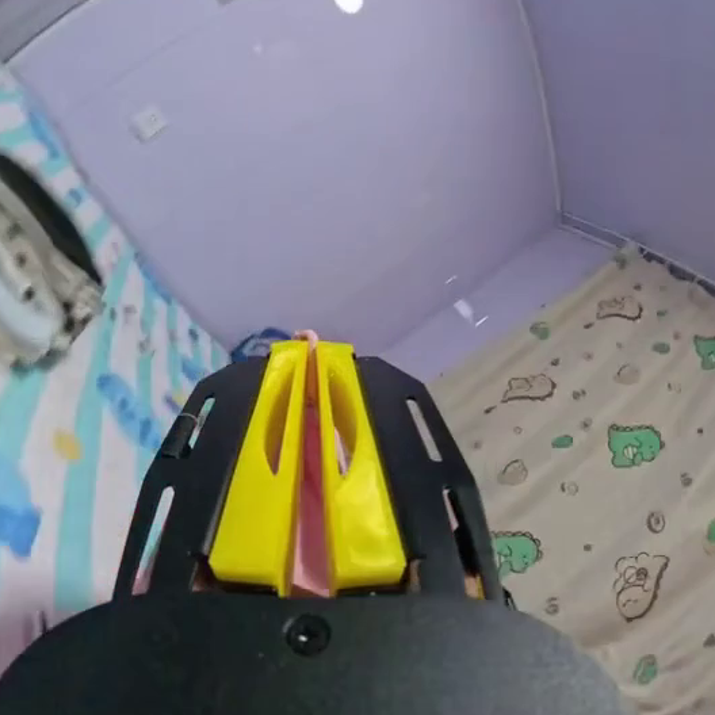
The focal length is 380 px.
Q: what's the real distance the spot at x=282, y=240 to the spot at x=435, y=314
Use m. Answer in JSON.
A: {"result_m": 1.32}
Q: Say the depth of the spot at x=282, y=240. Use m. Answer in JSON.
A: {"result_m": 1.98}
Q: Measure the straight-line distance from the spot at x=577, y=570 to the spot at x=118, y=220. Use m. Answer in JSON.
A: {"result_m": 2.65}
Q: From where this photo was taken, how far away is the spot at x=549, y=278, in m? Answer in JSON.
A: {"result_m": 2.59}
Q: Who's farther from the camera here, the spot at x=109, y=377 or the spot at x=118, y=220? Answer in JSON.
A: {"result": "spot at x=118, y=220"}
Q: Is the camera closer to the spot at x=559, y=516 than to the spot at x=435, y=314? Answer in JSON.
A: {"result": true}
Q: Depth to the spot at x=577, y=570, please. Use m. Answer in JSON.
A: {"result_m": 1.38}
